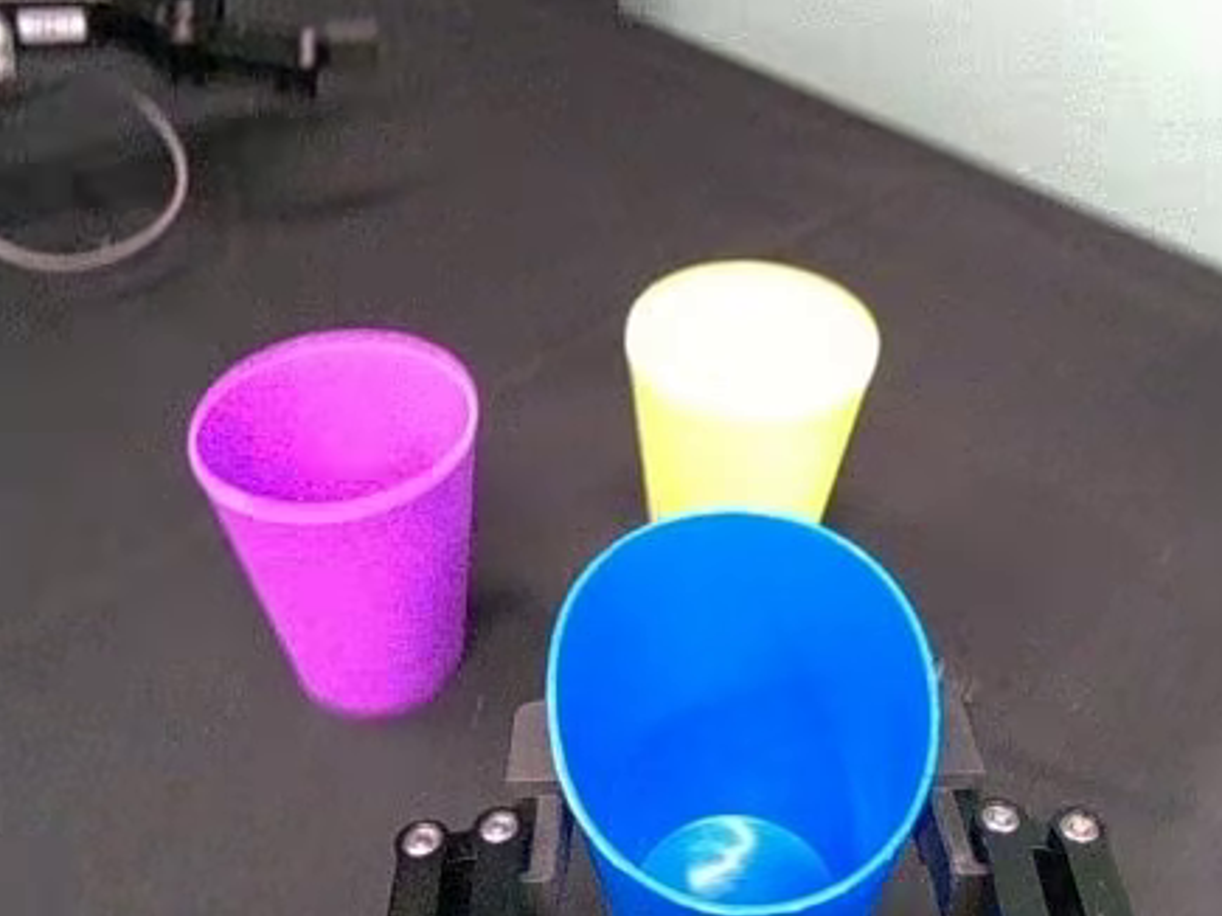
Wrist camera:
Of the purple cup located at (335, 442) and the blue cup located at (743, 681), the one sitting further away is the purple cup.
Judging from the image, the purple cup located at (335, 442) is about 9.3 centimeters long.
Width-wise, the purple cup located at (335, 442) comes in at 5.6 centimeters.
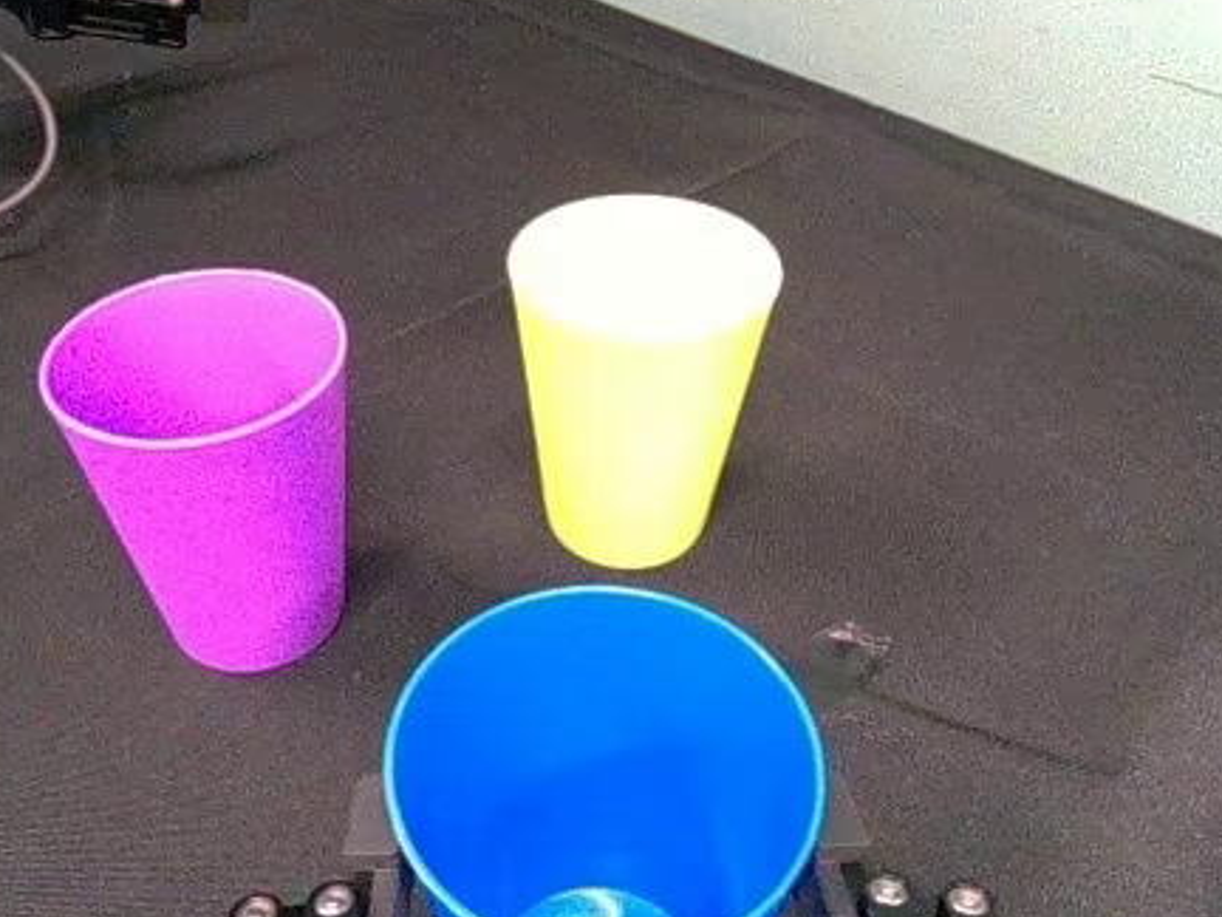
Of the blue cup located at (609, 765) and the purple cup located at (193, 391), the one sitting further away is the purple cup.
Judging from the image, the yellow-green cup located at (640, 292) is about 9.2 centimeters long.
Width-wise, the yellow-green cup located at (640, 292) comes in at 5.4 centimeters.
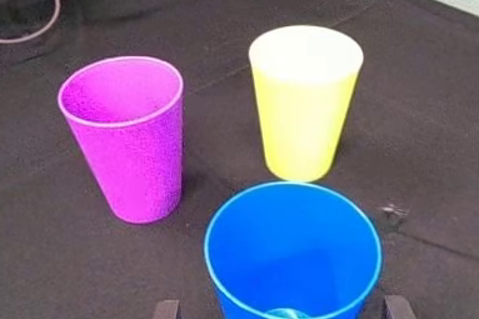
Of the blue cup located at (293, 250) and the yellow-green cup located at (304, 65), the one sitting further away is the yellow-green cup.
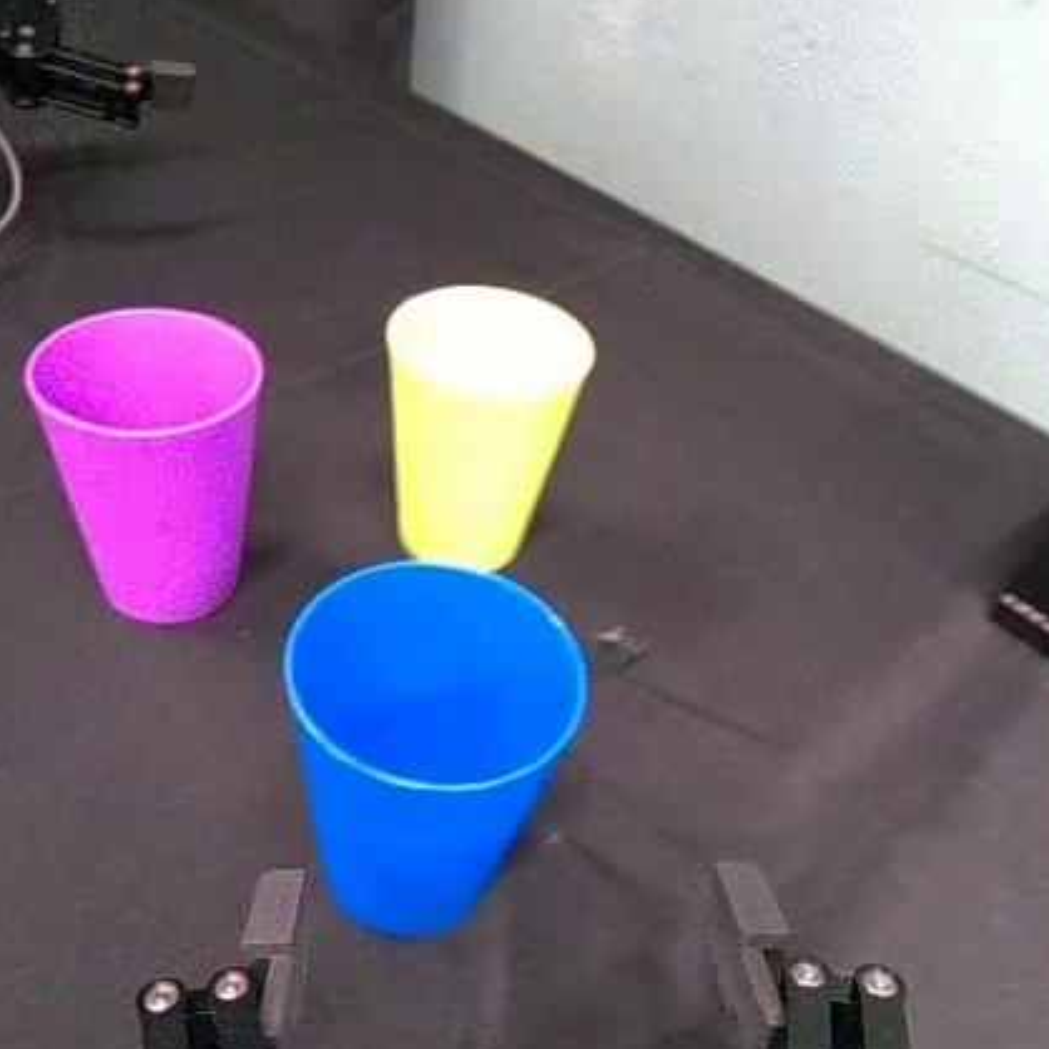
Of the blue cup located at (432, 676) and the purple cup located at (144, 395), the one sitting further away is the purple cup.
